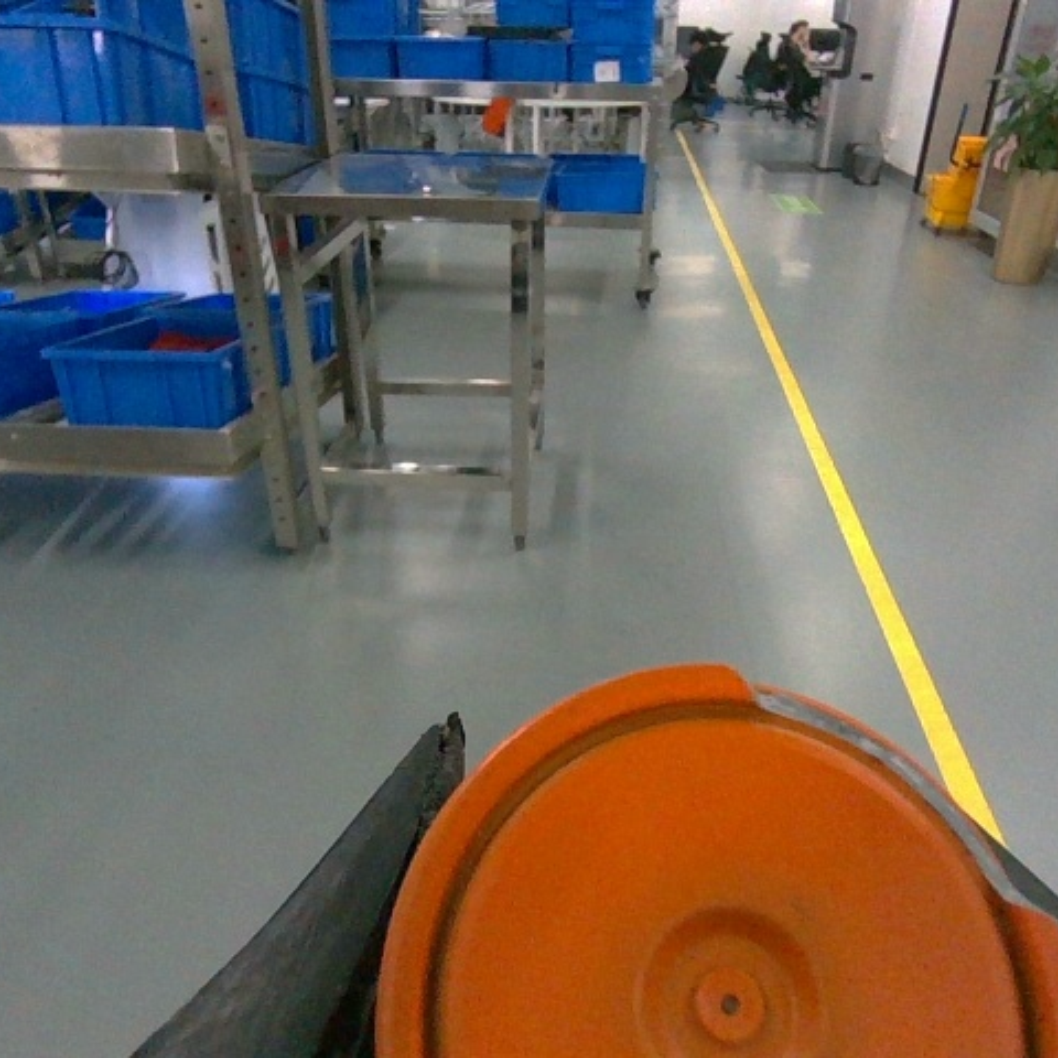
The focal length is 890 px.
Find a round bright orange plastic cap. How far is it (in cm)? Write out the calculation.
Location: (695, 865)
Edge pixels: (415, 861), (995, 861)
Apparent size = 995 - 415 = 580 px
Actual size ≈ 4.4 cm
Depth = focal length * actual size / apparent size = 890 * 4.4 / 580 = 6.8 cm
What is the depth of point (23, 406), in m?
1.94
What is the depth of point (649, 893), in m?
0.07
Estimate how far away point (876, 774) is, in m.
0.07
